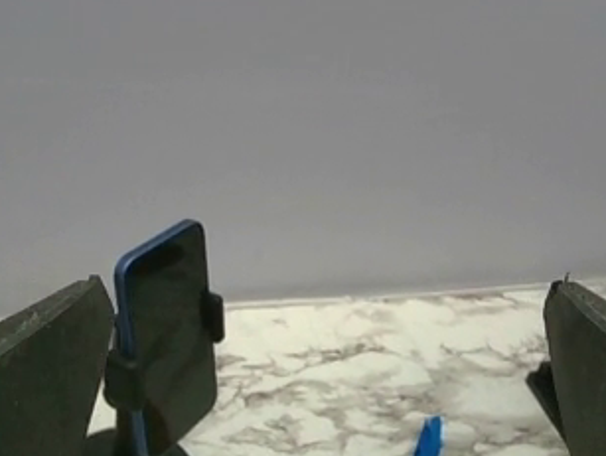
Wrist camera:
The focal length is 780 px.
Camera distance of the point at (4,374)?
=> roughly 11.0 cm
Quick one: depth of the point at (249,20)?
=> roughly 64.9 cm
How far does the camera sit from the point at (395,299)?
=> roughly 85.9 cm
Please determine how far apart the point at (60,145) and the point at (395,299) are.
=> roughly 39.2 cm
